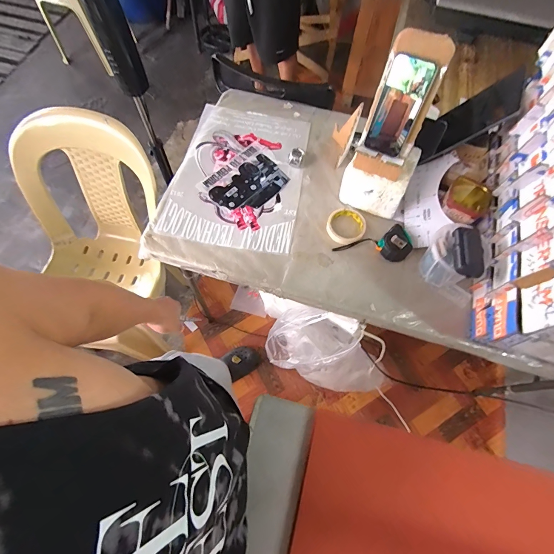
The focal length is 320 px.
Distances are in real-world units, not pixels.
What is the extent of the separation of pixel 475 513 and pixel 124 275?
1105 millimetres

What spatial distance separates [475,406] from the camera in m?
1.35

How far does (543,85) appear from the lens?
637 millimetres

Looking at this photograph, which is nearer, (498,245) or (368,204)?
(498,245)

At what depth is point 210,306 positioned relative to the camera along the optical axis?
1.54 m

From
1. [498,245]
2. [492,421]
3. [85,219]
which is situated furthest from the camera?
[85,219]

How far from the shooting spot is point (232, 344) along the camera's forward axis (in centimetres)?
143.5

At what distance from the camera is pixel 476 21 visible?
1166 millimetres

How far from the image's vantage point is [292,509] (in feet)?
1.46

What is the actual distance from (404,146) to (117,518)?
2.303ft

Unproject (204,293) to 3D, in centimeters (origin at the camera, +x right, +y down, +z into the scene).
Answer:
(-35.4, 8.2, 154.9)

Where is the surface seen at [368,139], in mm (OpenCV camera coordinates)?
(191, -286, 658)

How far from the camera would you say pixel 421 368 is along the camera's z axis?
4.626 feet

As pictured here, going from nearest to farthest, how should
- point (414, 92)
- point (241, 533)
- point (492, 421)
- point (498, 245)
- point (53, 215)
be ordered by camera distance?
point (241, 533) → point (414, 92) → point (498, 245) → point (53, 215) → point (492, 421)

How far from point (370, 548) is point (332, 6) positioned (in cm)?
260.0

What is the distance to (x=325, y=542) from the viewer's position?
1.462 ft

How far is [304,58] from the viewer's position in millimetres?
2184

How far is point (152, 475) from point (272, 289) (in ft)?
1.72

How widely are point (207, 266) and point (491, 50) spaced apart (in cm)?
137.3

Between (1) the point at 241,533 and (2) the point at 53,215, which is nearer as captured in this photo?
(1) the point at 241,533

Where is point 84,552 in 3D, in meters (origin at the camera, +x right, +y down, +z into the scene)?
(-0.096, 0.138, 0.158)

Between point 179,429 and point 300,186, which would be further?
point 300,186

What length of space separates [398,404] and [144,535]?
138.8cm
